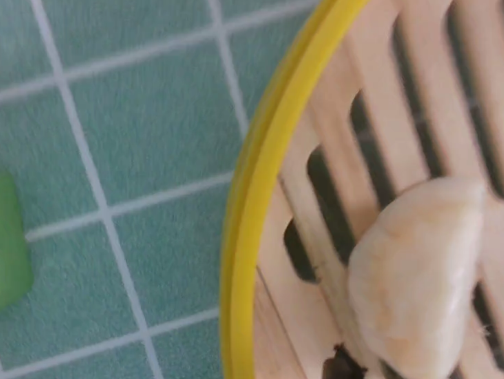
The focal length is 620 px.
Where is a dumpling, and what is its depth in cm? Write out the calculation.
Pixel: (414, 254)
Edge pixels: (394, 369), (428, 181)
Size in the image = √((428 − 394)² + (369 − 181)²) = 191 px
Actual size ≈ 5.0 cm
Depth = focal length × actual size ÷ size in the image = 620 × 5.0 ÷ 191 = 16.2 cm
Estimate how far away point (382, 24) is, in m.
0.15
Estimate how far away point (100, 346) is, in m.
0.20
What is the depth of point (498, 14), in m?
0.16
